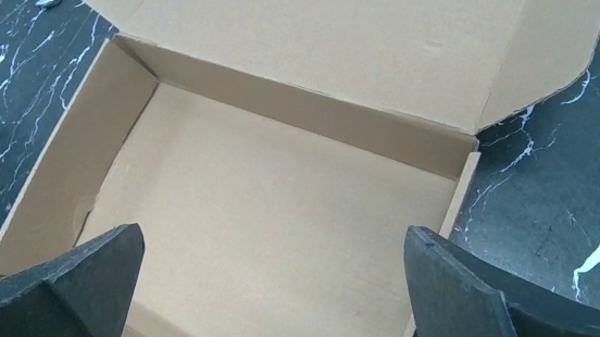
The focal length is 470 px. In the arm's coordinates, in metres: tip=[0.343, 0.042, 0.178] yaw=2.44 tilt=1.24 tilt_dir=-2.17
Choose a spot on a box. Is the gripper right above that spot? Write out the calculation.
Box: at (339, 38)
Where the gripper would land: (350, 293)
Gap right in the image ≈ 0.010 m (measured parallel to the ground, though from here the point appears left of the landing spot)
Gap up in the image ≈ 0.148 m
Image right, in the arm's axes = (cos(yaw), sin(yaw)) = (cos(2.44), sin(2.44)) = (-0.764, 0.645)
Image up, in the arm's axes = (-sin(yaw), cos(yaw)) = (-0.645, -0.764)
Move = gap right × image right + gap up × image up = 0.010 × (-0.764, 0.645) + 0.148 × (-0.645, -0.764) = (-0.103, -0.107) m
Goal = tip + move = (0.343, 0.042) + (-0.103, -0.107) = (0.240, -0.065) m
Distance to move = √((-0.103)² + (-0.107)²) = 0.149 m
Lined up (within 0.02 m)? 0.149 ≥ 0.02, so no
